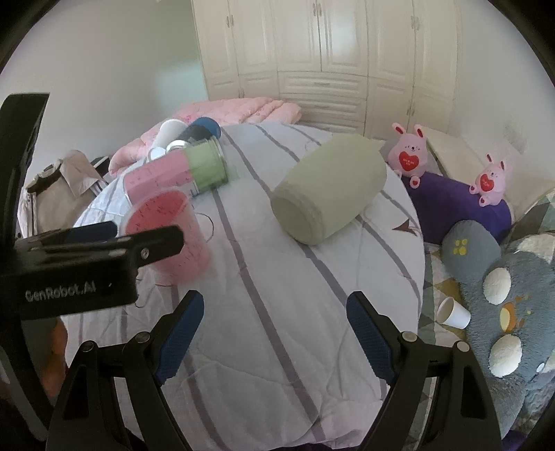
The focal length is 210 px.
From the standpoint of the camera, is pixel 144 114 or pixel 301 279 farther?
pixel 144 114

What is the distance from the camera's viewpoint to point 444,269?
483mm

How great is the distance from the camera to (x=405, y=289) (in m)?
0.155

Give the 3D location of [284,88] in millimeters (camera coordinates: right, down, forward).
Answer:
(100, -1354, 1601)

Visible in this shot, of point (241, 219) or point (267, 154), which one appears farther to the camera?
point (267, 154)

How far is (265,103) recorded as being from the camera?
4.269 ft

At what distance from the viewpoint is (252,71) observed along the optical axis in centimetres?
155.4

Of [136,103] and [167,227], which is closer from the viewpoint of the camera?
[167,227]

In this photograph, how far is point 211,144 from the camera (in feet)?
0.796

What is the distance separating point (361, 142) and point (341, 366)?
193 millimetres

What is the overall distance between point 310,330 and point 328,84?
1946 mm

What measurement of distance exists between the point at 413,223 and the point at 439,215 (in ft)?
1.384

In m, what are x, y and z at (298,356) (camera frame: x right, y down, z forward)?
(0.017, 0.081, 0.129)

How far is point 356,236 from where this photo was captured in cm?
19.6

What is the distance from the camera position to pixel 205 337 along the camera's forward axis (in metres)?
0.144

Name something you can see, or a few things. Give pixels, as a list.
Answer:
- small paper cup [453,312]

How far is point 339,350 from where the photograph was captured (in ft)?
0.420

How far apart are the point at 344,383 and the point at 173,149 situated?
35.4 centimetres
